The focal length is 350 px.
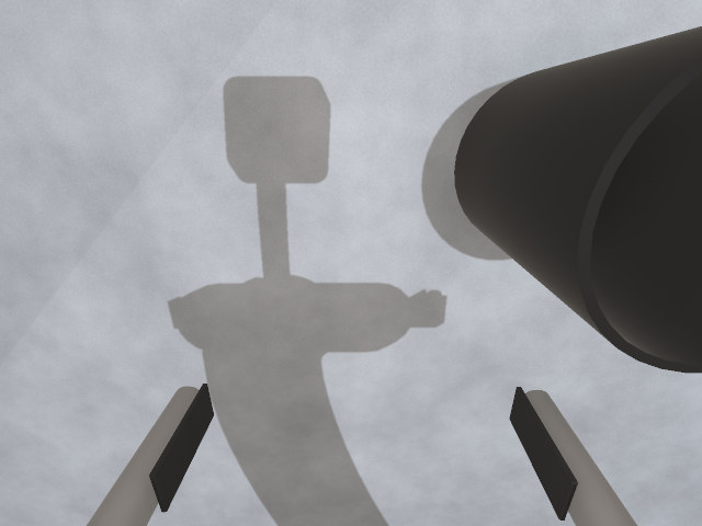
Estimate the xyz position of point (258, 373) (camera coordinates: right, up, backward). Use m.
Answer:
(-0.062, -0.074, -0.233)

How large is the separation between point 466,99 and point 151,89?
15.3 centimetres

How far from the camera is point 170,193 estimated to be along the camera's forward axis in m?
0.187

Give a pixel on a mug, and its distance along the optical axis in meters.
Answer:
(562, 178), 0.090 meters

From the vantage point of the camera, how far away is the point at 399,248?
19.8 centimetres

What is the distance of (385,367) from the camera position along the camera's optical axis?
231 millimetres

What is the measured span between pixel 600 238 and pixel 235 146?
0.190m

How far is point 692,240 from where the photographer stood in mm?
135

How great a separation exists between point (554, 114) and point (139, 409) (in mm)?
294

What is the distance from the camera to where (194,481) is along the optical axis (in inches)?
10.77

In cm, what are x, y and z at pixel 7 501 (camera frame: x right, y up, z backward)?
(-28.2, -19.6, -28.3)

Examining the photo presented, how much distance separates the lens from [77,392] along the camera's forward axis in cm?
24.0

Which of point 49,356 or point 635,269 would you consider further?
point 49,356

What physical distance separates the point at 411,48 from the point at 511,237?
102mm

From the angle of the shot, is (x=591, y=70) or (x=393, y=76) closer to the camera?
(x=591, y=70)

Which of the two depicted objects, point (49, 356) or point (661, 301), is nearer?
point (661, 301)

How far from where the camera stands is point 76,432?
9.99 inches

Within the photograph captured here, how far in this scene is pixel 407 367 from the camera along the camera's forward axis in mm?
231
